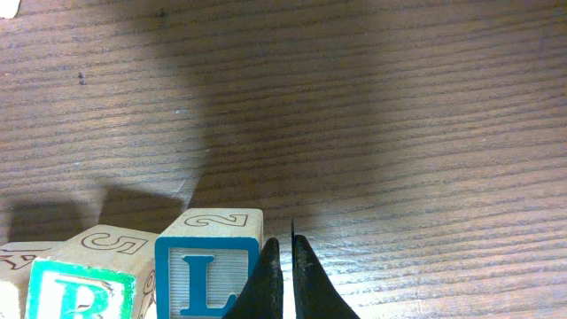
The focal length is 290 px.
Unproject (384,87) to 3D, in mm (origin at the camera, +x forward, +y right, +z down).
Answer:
(108, 39, -27)

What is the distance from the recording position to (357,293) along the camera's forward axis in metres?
0.12

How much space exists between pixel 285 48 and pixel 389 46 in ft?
0.13

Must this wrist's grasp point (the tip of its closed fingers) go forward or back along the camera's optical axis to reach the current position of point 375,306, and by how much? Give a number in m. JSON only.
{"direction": "forward", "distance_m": 0.021}

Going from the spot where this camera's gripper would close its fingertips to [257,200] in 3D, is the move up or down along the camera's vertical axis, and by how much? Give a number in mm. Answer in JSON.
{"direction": "up", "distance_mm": 18}

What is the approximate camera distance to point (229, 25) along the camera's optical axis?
4.14 inches

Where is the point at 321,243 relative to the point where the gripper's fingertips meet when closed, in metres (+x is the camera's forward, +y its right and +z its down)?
(0.018, 0.016, -0.001)

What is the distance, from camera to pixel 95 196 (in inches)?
4.30

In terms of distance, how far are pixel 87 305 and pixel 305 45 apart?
0.11 meters

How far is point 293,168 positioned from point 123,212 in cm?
6.8

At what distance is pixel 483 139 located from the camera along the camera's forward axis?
0.364 ft

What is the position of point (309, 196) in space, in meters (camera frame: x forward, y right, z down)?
(0.111, 0.011, 0.015)

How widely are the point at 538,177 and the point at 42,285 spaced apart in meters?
0.17

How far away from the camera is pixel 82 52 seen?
105 millimetres

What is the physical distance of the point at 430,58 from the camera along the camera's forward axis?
0.354 feet

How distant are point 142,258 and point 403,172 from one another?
0.318ft

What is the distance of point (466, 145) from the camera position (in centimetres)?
11.1

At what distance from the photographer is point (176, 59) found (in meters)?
0.11

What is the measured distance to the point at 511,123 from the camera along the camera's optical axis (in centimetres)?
11.1

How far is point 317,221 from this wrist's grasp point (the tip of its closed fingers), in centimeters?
2.5

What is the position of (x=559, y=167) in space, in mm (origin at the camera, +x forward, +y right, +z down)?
(113, 110, 4)

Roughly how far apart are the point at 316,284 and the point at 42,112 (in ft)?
0.38
